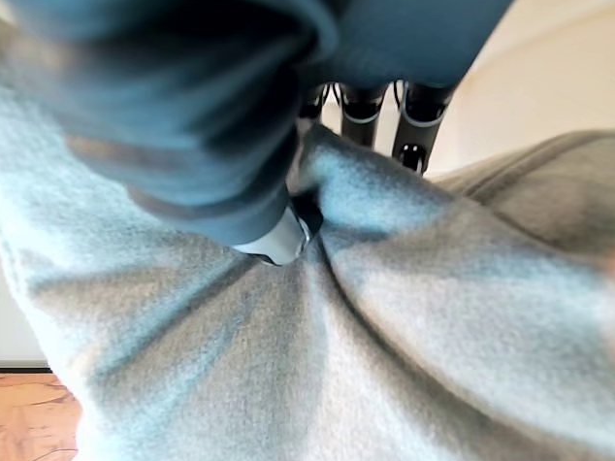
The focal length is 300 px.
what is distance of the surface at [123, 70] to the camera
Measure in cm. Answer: 4.5 cm
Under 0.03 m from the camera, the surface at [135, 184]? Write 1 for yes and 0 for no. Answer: 0
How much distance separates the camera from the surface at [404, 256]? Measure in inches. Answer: 3.9 in
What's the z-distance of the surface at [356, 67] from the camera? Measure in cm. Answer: 6.6 cm
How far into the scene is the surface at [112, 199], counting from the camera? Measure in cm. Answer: 8.2 cm
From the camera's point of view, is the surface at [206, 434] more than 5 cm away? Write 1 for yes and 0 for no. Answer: 1
